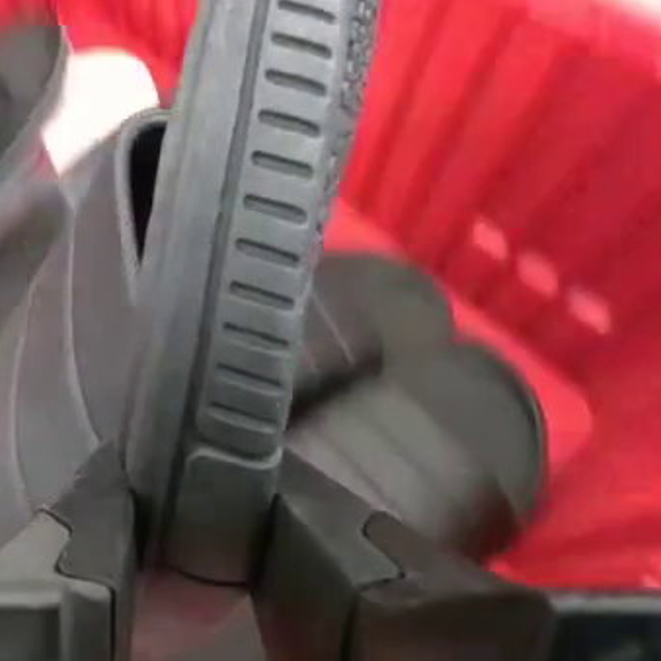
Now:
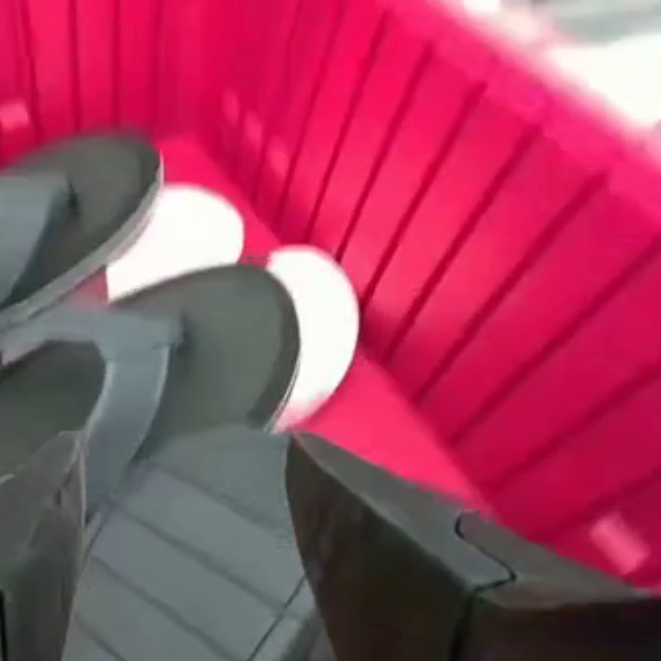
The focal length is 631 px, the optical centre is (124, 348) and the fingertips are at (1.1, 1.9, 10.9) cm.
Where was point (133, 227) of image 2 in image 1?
[56, 95]
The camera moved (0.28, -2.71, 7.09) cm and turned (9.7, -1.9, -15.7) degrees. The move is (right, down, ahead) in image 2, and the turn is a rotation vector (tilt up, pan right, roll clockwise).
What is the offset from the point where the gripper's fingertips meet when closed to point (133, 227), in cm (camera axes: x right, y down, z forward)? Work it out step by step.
In image 1: (56, 95)
Lens distortion: small
With the camera's turn undone = (56, 95) rotated by (-9.7, 1.9, 15.7) degrees = (133, 206)
Shift in y = 206 - 227 = -21 px
Pixels from centre = 206 - 348 = -142 px
Depth = (focal length × move down - pixels from centre × move ahead) / shift = (631 × (-2.71) - (-142) × 7.09) / (-21) = (-1710.01 - (-1006.78)) / (-21) = -703.23 / (-21) = 33.5 cm
Right of the camera = (x - centre x) × depth / focal length = (133 - 124) × 33.5 / 631 = 0.5 cm
Down from the camera = (y - centre y) × depth / focal length = (227 - 348) × 33.5 / 631 = -6.4 cm
Offset = (right, down, depth) - fingertips = (0.5, -6.4, 33.5) - (1.1, 1.9, 10.9) = (-0.6, -8.3, 22.6) cm
Would the fingertips close on that exact spot? no
